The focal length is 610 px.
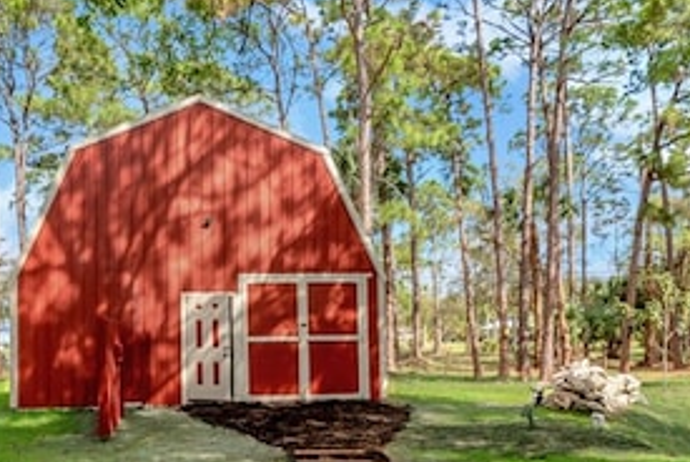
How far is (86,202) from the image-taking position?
9.47 metres

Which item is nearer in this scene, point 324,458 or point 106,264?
point 324,458

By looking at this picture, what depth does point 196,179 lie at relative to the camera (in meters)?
10.1

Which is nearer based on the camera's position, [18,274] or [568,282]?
[18,274]

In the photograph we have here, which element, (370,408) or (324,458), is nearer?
(324,458)

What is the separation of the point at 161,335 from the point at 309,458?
4.44m

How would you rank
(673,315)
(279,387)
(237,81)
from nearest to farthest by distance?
(279,387)
(237,81)
(673,315)

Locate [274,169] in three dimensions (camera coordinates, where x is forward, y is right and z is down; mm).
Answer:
(10517, -1288, -973)

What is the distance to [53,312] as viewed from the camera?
9017 millimetres

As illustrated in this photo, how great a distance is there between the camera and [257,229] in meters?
10.2

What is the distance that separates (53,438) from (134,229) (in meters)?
3.93

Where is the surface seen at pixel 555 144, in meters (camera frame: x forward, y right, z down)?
(17.05, 4.94, -1.96)

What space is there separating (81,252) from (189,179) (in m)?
2.14

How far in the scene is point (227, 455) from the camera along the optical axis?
5.98 m

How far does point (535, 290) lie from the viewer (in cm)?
1807

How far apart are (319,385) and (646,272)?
17.6m

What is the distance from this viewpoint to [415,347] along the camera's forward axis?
27007 mm

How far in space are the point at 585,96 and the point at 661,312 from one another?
306 inches

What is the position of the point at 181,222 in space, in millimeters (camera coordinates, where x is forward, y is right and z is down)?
(9888, -2752, -117)

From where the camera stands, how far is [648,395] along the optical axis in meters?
13.0

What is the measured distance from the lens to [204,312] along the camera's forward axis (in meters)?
9.76

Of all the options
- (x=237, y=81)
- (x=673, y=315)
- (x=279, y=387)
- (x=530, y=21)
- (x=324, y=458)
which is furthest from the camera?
(x=673, y=315)

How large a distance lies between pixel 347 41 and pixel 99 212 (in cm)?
1183
